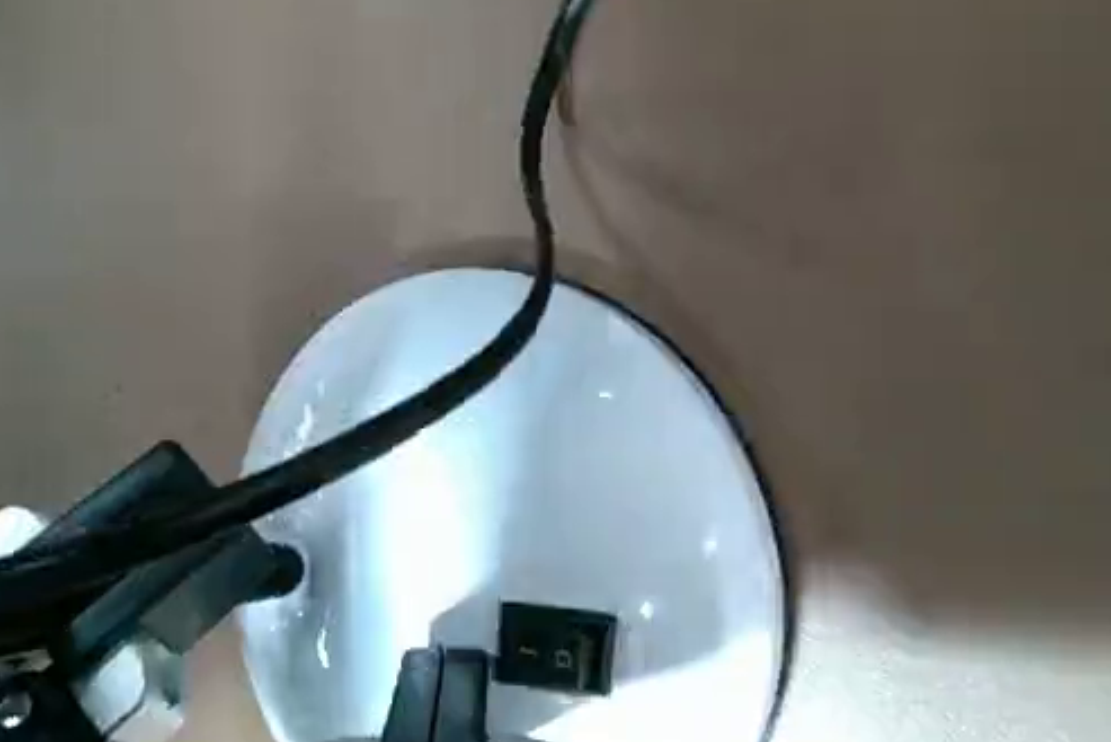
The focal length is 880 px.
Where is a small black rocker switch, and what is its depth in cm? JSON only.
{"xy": [553, 643], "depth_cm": 17.8}
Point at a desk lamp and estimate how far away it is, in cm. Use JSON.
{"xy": [523, 492], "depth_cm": 18.4}
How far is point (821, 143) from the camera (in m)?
0.165
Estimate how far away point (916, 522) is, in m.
0.155
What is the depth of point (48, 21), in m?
0.299
